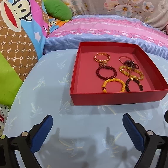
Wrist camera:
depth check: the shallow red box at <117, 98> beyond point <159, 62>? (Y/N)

N.

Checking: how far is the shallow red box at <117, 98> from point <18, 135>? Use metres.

0.253 metres.

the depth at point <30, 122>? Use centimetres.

17.8 centimetres.

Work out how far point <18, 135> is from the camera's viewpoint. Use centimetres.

15.4 centimetres.

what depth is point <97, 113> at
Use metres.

0.186 metres.

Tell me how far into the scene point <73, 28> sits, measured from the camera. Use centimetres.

51.8 centimetres.

